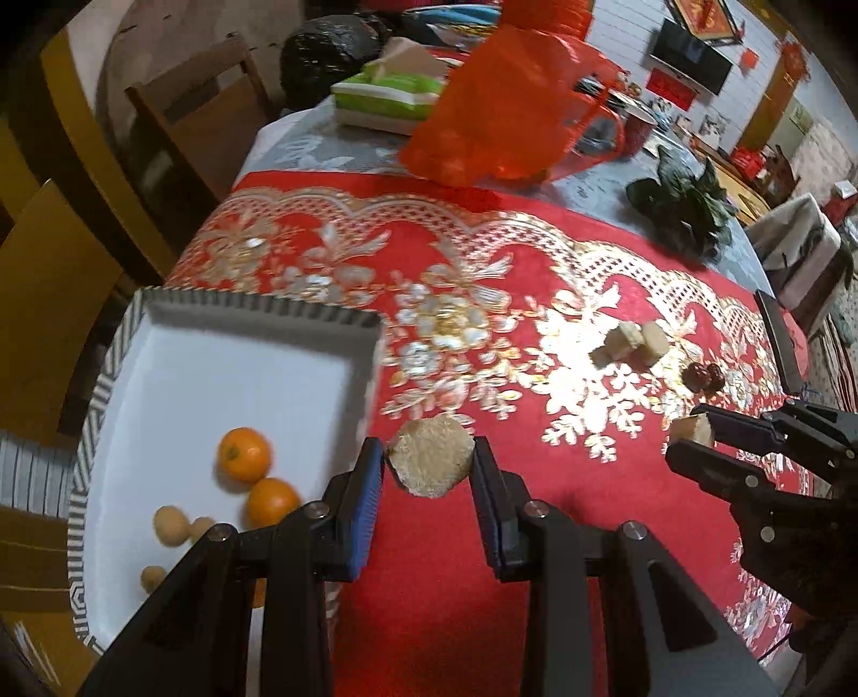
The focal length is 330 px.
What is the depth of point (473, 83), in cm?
22.2
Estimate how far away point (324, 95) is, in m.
0.628
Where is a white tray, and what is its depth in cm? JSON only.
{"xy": [194, 364], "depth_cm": 20.7}
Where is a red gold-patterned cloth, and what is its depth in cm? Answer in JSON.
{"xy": [496, 294], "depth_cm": 24.8}
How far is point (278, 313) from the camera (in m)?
0.204
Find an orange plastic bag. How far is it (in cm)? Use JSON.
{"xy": [508, 117], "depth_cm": 22.1}
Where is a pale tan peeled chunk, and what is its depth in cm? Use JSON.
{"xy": [430, 451], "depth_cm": 10.9}
